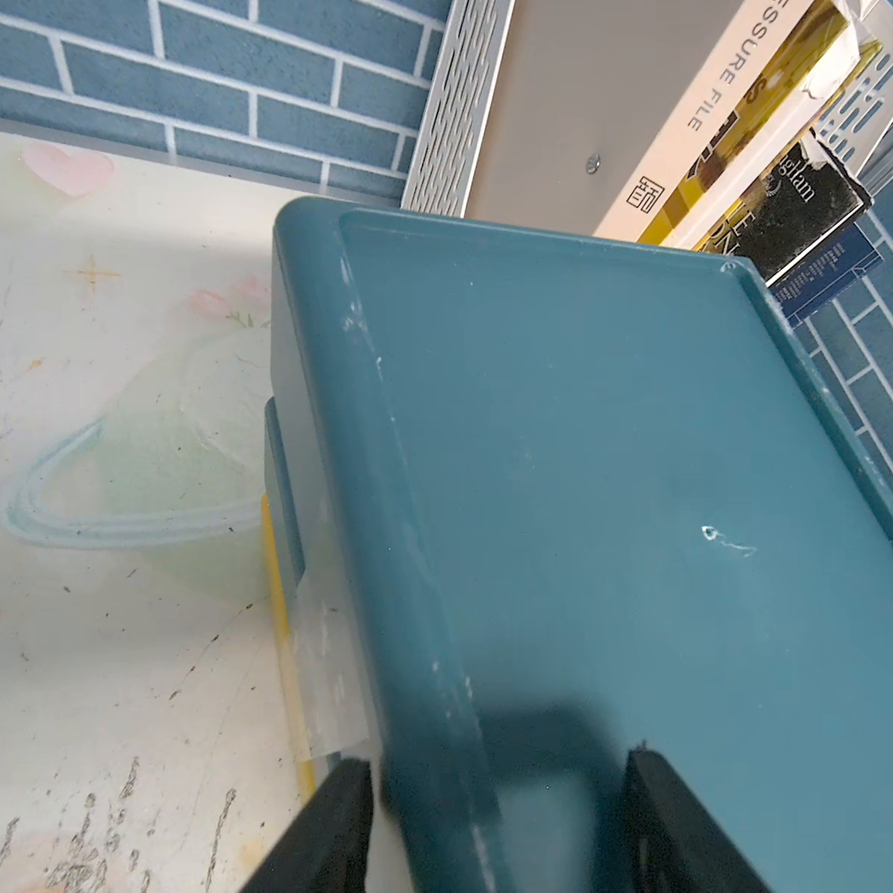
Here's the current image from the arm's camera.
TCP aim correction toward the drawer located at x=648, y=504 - 3.8 centimetres to the right; 2.5 centimetres up.
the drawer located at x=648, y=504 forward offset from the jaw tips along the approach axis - 4.7 centimetres.
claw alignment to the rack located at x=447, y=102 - 3.7 centimetres to the left; 15.4 centimetres up.
